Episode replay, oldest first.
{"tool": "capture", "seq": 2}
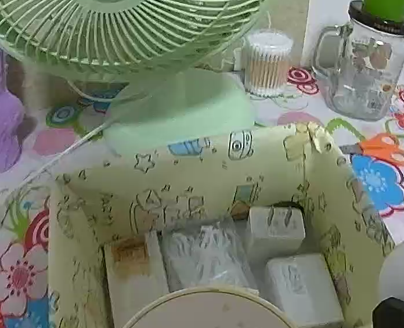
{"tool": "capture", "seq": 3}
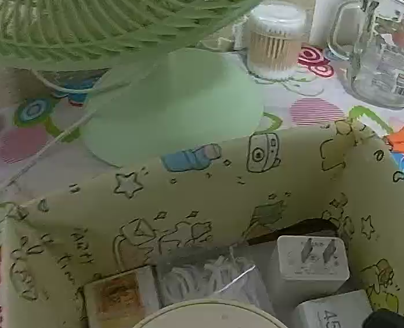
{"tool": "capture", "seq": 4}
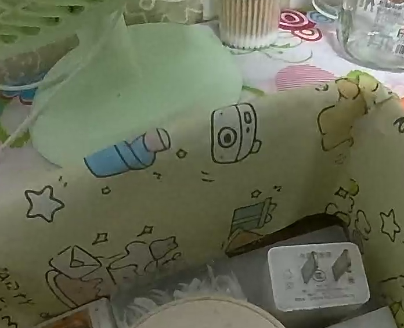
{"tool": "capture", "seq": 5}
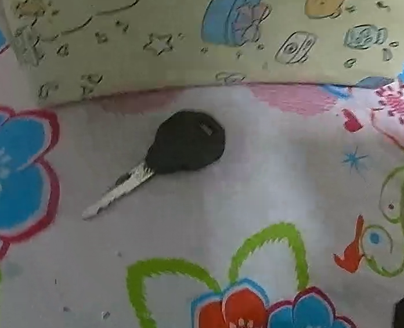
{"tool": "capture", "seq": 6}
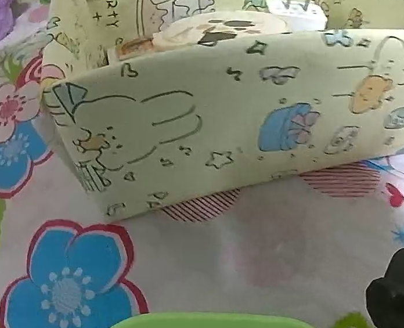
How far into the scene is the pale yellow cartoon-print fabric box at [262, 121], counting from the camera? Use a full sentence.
The pale yellow cartoon-print fabric box at [262, 121] sits about 0.152 metres away.
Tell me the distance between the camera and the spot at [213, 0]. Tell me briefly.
Roughly 0.250 metres.
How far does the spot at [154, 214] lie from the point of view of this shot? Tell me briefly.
0.193 metres.
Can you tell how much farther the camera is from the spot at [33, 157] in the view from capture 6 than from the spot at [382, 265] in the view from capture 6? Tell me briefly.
0.061 metres farther.
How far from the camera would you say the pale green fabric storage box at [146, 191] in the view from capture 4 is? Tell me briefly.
About 0.120 metres.
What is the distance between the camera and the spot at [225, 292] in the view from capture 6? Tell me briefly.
It's 0.162 metres away.
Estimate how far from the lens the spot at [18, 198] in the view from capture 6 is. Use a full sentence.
The camera is 0.207 metres from the spot at [18, 198] in the view from capture 6.
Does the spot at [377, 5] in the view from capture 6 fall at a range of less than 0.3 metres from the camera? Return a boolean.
true
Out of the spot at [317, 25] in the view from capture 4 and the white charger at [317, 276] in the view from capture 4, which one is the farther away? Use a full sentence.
The more distant is the spot at [317, 25] in the view from capture 4.
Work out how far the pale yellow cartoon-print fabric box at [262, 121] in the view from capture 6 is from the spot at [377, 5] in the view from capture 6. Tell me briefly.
My estimate is 0.131 metres.
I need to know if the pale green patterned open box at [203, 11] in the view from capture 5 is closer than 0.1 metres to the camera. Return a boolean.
false
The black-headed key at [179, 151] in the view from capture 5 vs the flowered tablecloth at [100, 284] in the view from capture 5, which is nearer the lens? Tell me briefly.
Looks like the flowered tablecloth.
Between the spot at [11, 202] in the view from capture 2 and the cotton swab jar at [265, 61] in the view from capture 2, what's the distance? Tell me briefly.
Estimated: 0.325 metres.
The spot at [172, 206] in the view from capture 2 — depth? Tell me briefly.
Close to 0.264 metres.
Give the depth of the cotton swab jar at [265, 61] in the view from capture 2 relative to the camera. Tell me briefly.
I'd say 0.414 metres.
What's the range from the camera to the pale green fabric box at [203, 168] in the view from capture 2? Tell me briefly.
Depth: 0.250 metres.
